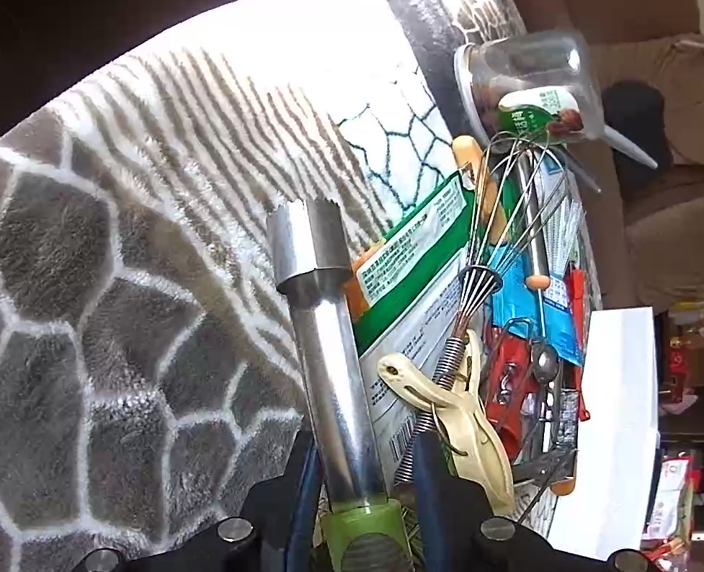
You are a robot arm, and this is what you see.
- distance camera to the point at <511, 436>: 21 centimetres
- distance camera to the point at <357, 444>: 11 centimetres
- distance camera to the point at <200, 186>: 12 centimetres
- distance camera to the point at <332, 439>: 11 centimetres
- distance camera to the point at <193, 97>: 12 centimetres
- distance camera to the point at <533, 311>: 28 centimetres
